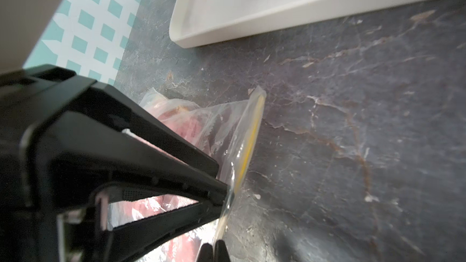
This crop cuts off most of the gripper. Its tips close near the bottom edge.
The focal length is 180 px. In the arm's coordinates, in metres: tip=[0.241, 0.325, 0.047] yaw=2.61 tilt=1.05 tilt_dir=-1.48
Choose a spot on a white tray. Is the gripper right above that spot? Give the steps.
White tray: at (208, 20)
Spot straight below the gripper: (251, 249)
Error right in the picture ≈ -0.035 m
Error up in the picture ≈ 0.213 m
Picture right, in the arm's axes = (cos(yaw), sin(yaw)) = (cos(2.61), sin(2.61)) = (-0.862, 0.507)
Picture up, in the arm's axes = (-sin(yaw), cos(yaw)) = (-0.507, -0.862)
Move = error right × picture right + error up × picture up = -0.035 × (-0.862, 0.507) + 0.213 × (-0.507, -0.862) = (-0.078, -0.201) m
Goal = tip + move = (0.241, 0.325) + (-0.078, -0.201) = (0.163, 0.124) m
Distance to move = √((-0.078)² + (-0.201)²) = 0.216 m
Lined up (within 0.02 m)? 0.216 ≥ 0.02, so no
